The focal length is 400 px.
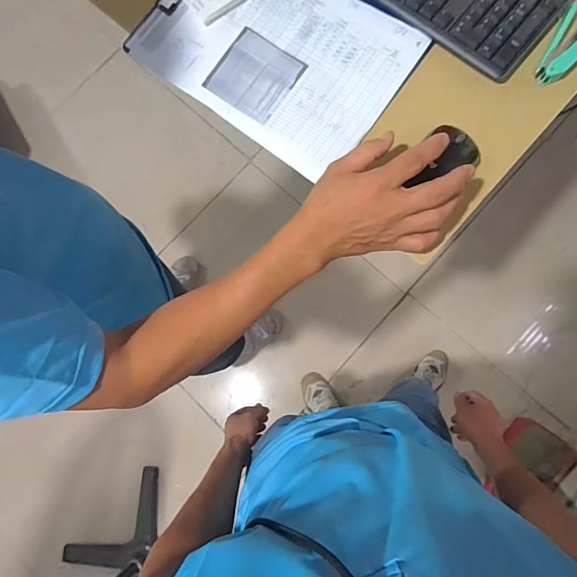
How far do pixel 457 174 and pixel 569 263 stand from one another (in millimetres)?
1373

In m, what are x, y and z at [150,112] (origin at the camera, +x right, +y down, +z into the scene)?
(-0.566, -0.719, 1.663)

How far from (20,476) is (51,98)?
5.012ft

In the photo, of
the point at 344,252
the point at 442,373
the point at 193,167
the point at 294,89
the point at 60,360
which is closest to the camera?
the point at 60,360

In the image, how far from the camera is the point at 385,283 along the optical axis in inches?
56.88

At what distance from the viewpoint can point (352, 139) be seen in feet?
1.49

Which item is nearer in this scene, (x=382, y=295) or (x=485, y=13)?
(x=485, y=13)

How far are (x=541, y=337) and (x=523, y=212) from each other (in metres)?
0.46

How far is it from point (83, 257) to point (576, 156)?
64.52 inches

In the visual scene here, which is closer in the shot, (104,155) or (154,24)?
(154,24)

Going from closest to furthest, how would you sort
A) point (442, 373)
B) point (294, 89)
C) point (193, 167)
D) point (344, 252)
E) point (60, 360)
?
point (60, 360), point (344, 252), point (294, 89), point (442, 373), point (193, 167)

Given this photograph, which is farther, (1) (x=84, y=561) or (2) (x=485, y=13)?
(1) (x=84, y=561)

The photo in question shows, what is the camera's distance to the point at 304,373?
1.45m

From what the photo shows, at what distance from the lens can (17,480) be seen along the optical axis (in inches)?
58.94

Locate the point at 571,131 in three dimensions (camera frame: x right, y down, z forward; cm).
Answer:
(100.4, -55.6, 141.9)

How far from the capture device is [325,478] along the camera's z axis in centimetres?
39.3

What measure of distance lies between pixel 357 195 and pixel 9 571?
1817 millimetres

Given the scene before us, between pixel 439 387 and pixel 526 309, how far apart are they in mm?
458

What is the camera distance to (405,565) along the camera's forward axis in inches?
9.78

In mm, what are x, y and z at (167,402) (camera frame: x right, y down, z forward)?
(-440, 413, 1470)

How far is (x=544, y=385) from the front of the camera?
1418 mm

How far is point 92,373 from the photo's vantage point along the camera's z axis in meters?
0.35

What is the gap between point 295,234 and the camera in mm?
398
